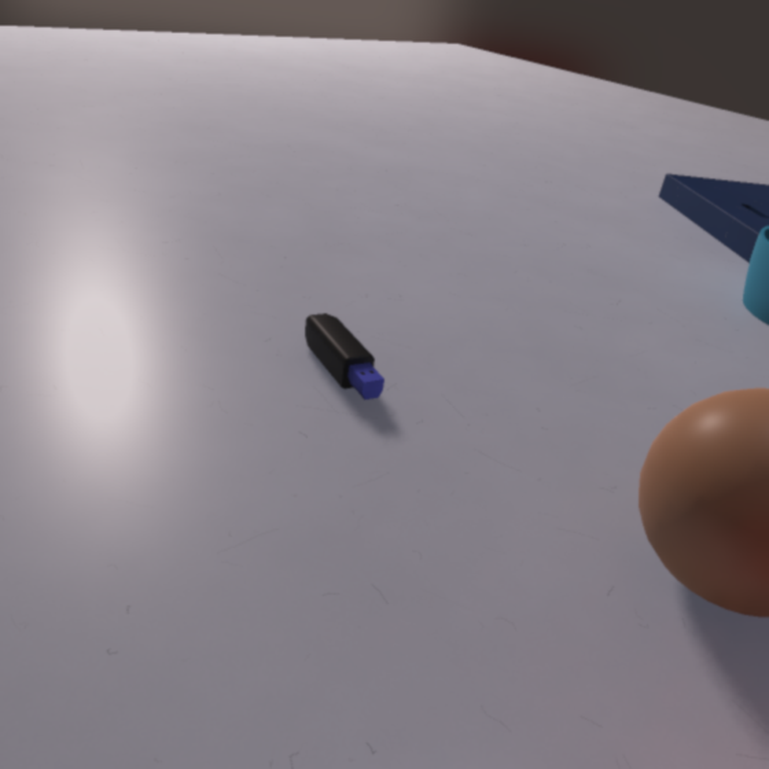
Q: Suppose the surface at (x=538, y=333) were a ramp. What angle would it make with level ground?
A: 0°
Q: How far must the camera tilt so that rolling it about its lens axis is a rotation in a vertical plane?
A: 31°
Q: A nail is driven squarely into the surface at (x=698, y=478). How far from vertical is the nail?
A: 63°
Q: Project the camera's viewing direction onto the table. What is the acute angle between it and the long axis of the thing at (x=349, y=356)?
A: 32°
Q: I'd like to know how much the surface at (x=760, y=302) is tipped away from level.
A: 79°
